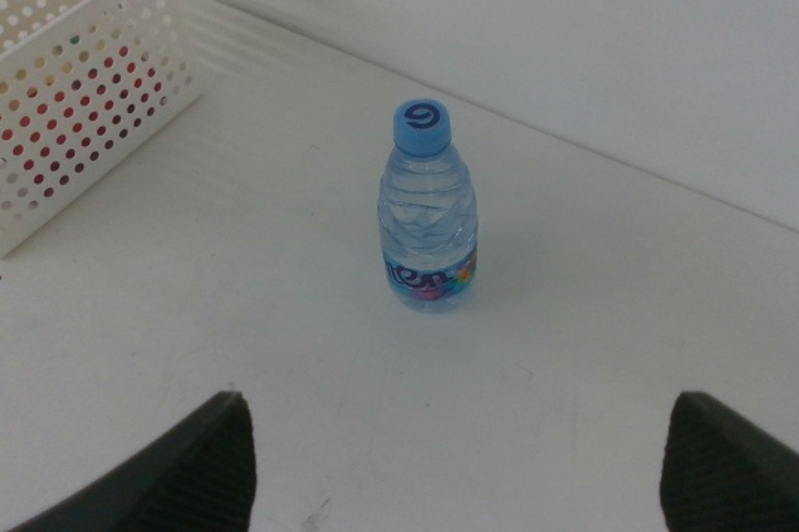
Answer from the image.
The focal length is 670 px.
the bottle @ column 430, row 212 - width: 2.4 in.
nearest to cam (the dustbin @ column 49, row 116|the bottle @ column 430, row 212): The bottle.
